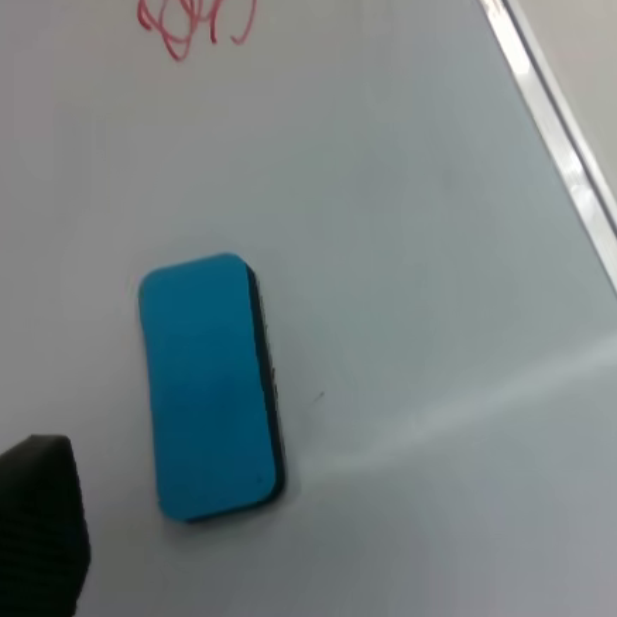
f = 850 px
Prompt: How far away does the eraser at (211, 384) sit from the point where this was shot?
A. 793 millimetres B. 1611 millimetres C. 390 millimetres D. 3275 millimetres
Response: C

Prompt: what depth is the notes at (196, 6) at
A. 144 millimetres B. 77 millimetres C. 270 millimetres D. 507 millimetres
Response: D

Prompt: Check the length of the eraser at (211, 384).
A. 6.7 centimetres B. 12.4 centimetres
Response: B

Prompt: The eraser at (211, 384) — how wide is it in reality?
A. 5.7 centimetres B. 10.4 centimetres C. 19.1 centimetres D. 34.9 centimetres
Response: A

